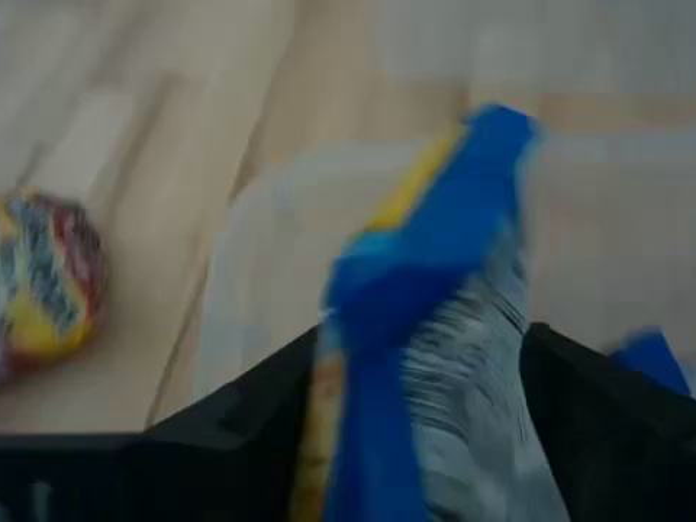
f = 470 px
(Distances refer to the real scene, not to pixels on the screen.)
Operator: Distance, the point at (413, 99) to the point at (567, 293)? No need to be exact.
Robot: around 17 cm
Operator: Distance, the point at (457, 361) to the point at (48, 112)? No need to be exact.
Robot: around 36 cm
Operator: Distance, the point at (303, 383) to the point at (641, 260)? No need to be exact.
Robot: around 27 cm
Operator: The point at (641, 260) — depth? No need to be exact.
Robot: around 27 cm
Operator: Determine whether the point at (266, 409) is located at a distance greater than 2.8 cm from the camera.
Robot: yes
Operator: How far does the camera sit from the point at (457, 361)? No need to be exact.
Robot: around 9 cm
